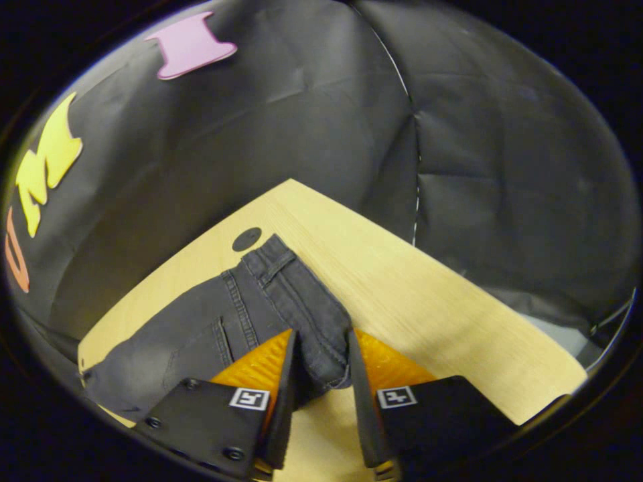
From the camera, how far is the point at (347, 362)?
Around 11.4 centimeters.
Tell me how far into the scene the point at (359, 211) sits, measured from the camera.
Around 54.6 centimeters.
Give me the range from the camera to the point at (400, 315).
Around 14.9 centimeters.
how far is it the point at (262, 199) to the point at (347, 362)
Around 38.0 centimeters.
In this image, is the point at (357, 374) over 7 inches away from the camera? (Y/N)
N.
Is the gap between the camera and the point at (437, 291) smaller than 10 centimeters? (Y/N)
N.
